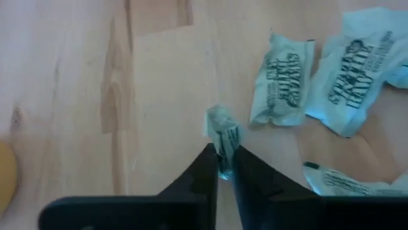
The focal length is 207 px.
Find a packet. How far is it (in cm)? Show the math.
Pixel: (222, 128)
Edges: (214, 145), (239, 137)
Size in the image = √((239 - 214)² + (145 - 137)²) = 26 px
Actual size ≈ 1.3 cm
Distance from the camera = focal length · actual size / size in the image = 207 · 1.3 / 26 = 10.4 cm
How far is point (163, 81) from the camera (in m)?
0.128
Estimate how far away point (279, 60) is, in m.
0.115
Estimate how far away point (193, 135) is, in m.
0.117
